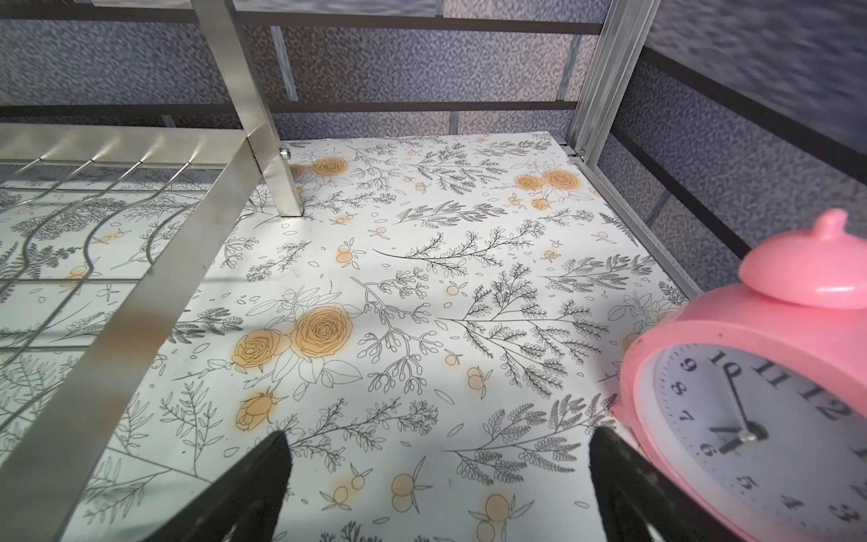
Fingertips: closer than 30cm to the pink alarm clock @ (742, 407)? yes
